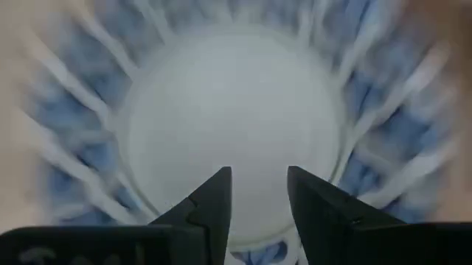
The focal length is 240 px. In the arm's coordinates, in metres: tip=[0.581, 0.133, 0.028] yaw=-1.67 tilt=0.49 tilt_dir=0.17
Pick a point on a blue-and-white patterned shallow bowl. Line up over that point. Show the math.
Blue-and-white patterned shallow bowl: at (379, 54)
Spot straight below the gripper: (261, 171)
Gap right in the picture: about 0.068 m
Gap up in the picture: about 0.066 m
Picture right, in the arm's axes = (cos(yaw), sin(yaw)) = (cos(-1.67), sin(-1.67)) = (-0.099, -0.995)
Picture up, in the arm's axes = (-sin(yaw), cos(yaw)) = (0.995, -0.099)
Move = gap right * picture right + gap up * picture up = 0.068 * (-0.099, -0.995) + 0.066 * (0.995, -0.099) = (0.059, -0.074) m
Goal = tip + move = (0.581, 0.133) + (0.059, -0.074) = (0.640, 0.059) m
Distance to move = sqrt(0.059^2 + (-0.074)^2) = 0.095 m
Lined up before moving (within 0.02 m)? 0.095 >= 0.02, so no
